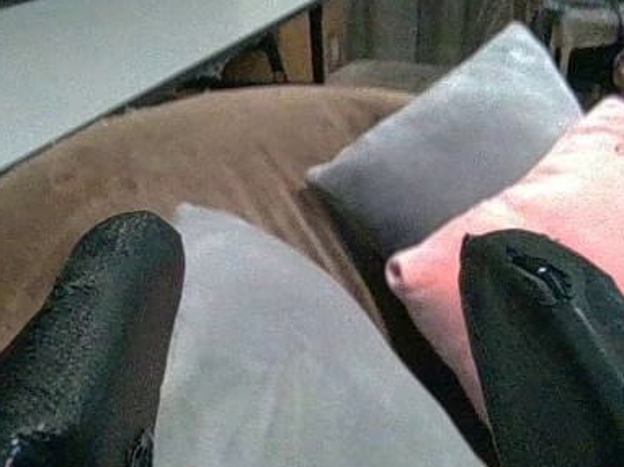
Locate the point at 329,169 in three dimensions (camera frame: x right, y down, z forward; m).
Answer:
(0.015, -0.061, 0.631)

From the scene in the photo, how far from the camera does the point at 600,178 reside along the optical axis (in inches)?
21.24

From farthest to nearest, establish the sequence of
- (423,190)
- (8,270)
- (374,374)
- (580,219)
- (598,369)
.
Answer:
(423,190) > (580,219) > (8,270) > (374,374) > (598,369)

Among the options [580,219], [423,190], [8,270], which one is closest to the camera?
[8,270]

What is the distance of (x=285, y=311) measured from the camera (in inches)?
11.50

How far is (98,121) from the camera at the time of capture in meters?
0.661

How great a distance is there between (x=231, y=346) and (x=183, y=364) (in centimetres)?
2.4

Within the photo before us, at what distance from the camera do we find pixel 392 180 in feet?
2.035

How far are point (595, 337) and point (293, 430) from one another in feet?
0.653

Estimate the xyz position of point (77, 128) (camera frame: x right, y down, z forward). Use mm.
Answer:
(-229, -102, 632)

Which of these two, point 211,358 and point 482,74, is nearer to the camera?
point 211,358

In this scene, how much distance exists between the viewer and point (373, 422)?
0.291 m

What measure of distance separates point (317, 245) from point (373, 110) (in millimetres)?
202

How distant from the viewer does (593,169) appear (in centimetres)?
54.7

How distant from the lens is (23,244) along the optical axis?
1.442 ft

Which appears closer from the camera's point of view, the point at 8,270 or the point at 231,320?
the point at 231,320

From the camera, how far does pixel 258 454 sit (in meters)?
0.243

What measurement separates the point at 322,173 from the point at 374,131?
66 millimetres

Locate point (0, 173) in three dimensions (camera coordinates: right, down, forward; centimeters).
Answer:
(-26.4, -5.0, 54.5)

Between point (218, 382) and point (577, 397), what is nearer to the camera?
point (577, 397)

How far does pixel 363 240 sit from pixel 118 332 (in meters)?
0.605

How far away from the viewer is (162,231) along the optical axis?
9.5cm

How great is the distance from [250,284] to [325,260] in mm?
355
